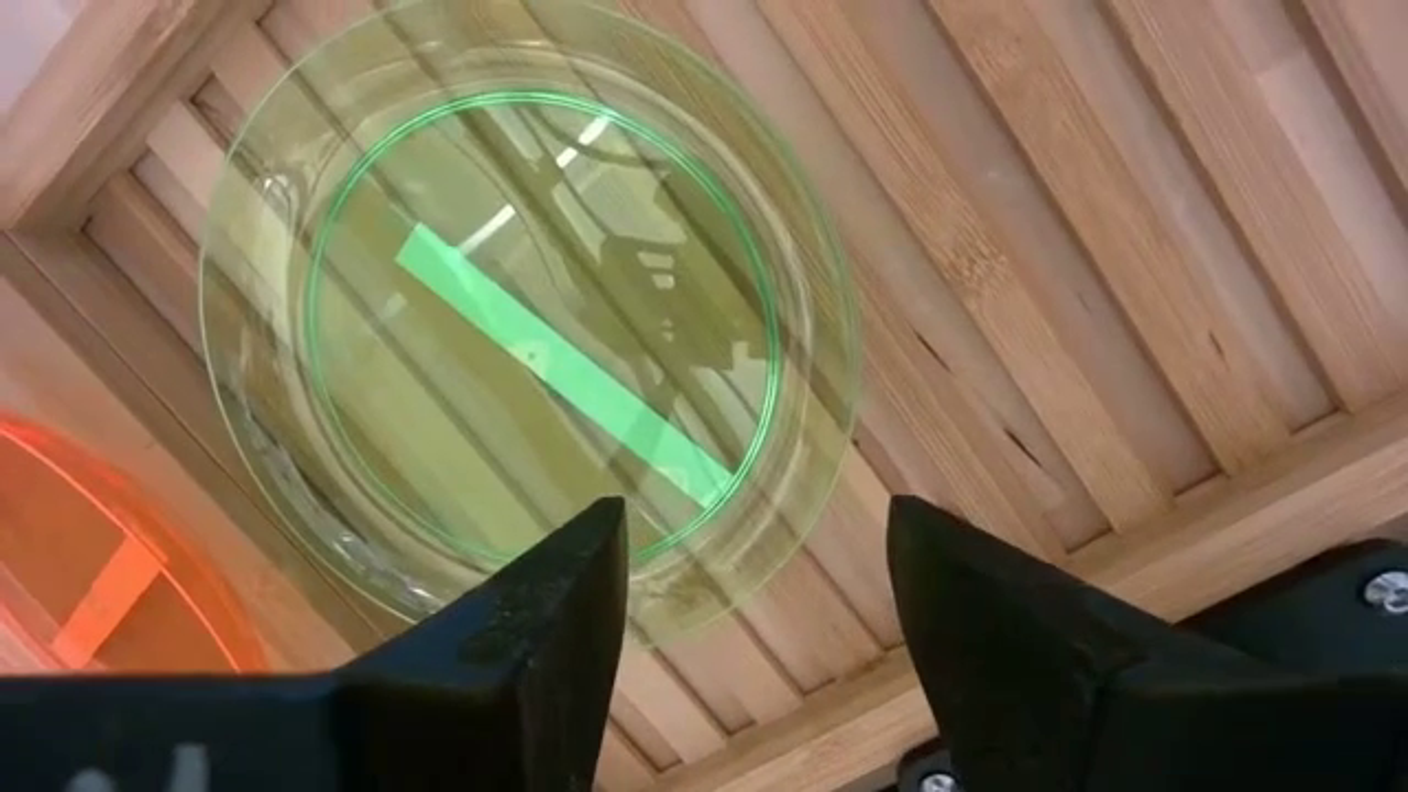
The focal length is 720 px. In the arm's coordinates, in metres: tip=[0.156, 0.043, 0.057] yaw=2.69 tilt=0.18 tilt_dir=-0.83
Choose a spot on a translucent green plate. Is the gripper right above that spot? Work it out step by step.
Translucent green plate: at (529, 350)
Spot straight below the gripper: (787, 423)
Gap right in the image ≈ -0.058 m
Gap up in the image ≈ 0.014 m
Image right, in the arm's axes = (cos(yaw), sin(yaw)) = (cos(2.69), sin(2.69)) = (-0.900, 0.436)
Image up, in the arm's axes = (-sin(yaw), cos(yaw)) = (-0.436, -0.900)
Move = gap right × image right + gap up × image up = -0.058 × (-0.900, 0.436) + 0.014 × (-0.436, -0.900) = (0.046, -0.038) m
Goal = tip + move = (0.156, 0.043) + (0.046, -0.038) = (0.202, 0.005) m
Distance to move = √(0.046² + (-0.038)²) = 0.060 m
Lined up (within 0.02 m)? 0.060 ≥ 0.02, so no
